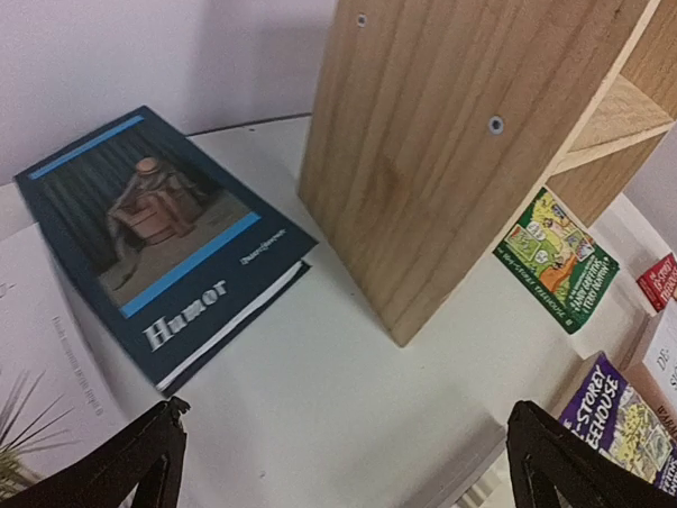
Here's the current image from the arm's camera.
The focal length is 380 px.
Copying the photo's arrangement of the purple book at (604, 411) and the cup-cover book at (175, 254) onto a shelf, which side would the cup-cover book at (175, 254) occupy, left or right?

left

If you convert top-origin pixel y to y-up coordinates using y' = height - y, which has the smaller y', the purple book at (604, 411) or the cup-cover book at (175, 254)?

the purple book

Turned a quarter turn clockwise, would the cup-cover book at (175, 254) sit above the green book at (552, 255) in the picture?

yes

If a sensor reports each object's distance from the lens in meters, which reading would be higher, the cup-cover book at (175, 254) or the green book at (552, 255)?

the green book

